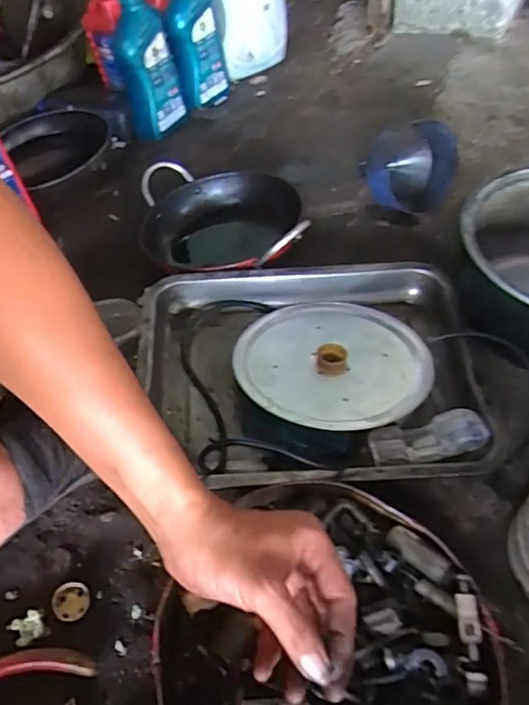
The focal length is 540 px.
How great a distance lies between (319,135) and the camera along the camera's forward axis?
889 mm

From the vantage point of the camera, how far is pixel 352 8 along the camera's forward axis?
1.241m

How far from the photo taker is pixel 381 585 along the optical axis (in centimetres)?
44.2

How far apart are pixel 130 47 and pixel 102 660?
0.868 metres

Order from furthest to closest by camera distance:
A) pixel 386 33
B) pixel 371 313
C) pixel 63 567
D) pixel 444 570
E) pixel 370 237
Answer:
pixel 386 33 → pixel 370 237 → pixel 371 313 → pixel 63 567 → pixel 444 570

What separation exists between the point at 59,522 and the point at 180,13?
2.799 feet

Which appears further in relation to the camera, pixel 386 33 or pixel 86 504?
pixel 386 33

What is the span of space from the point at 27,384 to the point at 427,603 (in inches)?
13.73

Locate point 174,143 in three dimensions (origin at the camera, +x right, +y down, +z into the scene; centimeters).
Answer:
(-16.8, -39.1, 98.4)

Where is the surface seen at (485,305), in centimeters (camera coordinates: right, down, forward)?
(25.3, -5.4, 62.2)

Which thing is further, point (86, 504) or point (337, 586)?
point (86, 504)

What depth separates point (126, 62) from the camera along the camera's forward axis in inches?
34.87

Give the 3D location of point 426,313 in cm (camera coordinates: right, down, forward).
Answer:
(19.4, -4.8, 65.0)

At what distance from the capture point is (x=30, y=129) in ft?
3.205

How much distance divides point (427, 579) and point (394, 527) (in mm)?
45

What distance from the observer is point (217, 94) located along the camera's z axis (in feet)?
3.402

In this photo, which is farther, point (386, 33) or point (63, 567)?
point (386, 33)

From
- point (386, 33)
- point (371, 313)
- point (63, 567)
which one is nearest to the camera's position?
point (63, 567)

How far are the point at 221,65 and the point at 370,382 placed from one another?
2.509 ft

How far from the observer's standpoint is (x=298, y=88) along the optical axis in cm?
103.1

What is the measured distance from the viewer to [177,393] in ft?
1.924

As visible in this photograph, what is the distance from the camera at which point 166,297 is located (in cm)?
64.2

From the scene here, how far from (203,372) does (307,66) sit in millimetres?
794
